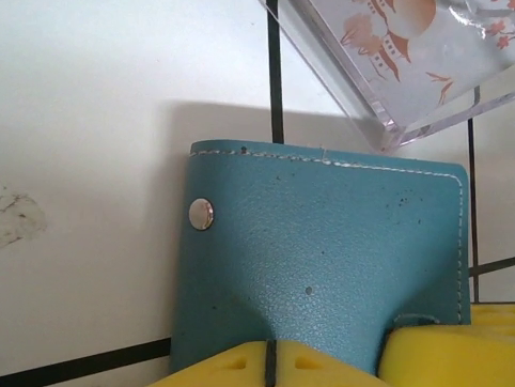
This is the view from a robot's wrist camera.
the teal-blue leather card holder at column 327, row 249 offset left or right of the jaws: 1.4 centimetres to the right
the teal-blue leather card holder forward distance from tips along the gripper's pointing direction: 1.6 centimetres
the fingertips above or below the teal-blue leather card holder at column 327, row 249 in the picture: below
